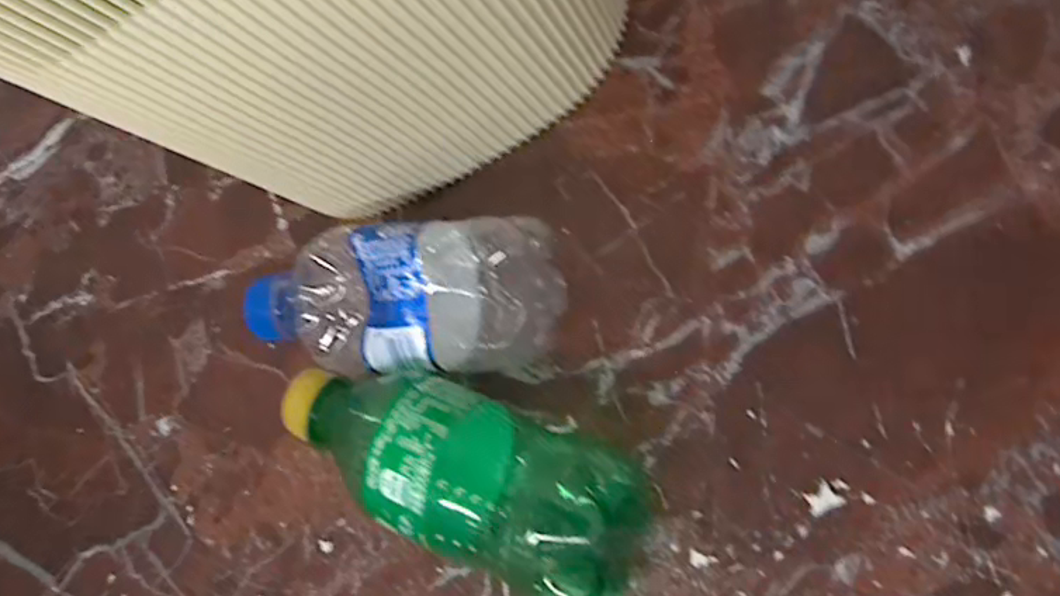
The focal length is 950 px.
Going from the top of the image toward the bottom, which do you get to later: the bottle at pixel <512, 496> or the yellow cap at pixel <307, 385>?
the bottle
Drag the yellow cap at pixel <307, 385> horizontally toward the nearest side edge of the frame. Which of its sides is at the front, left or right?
left
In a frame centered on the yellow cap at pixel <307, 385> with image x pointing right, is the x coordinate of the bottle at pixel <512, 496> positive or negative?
positive
